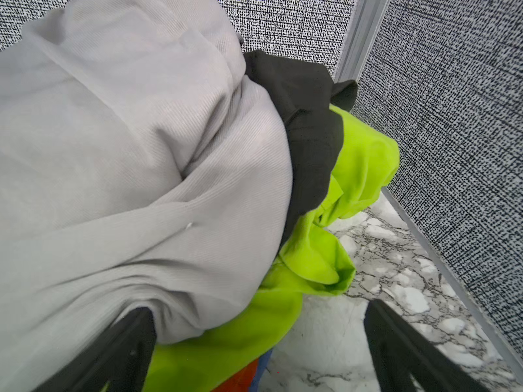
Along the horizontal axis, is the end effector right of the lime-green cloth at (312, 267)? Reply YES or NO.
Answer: NO
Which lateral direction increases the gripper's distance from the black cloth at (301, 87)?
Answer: left
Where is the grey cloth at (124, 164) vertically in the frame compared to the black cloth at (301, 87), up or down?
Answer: down
